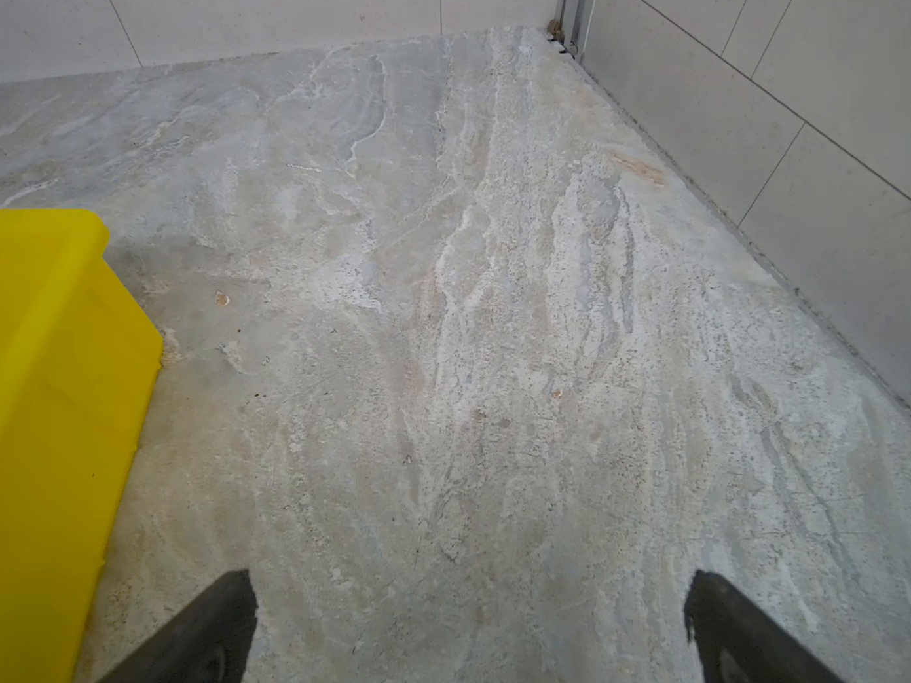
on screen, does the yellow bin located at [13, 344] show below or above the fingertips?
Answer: above
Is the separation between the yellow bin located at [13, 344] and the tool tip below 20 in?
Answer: yes
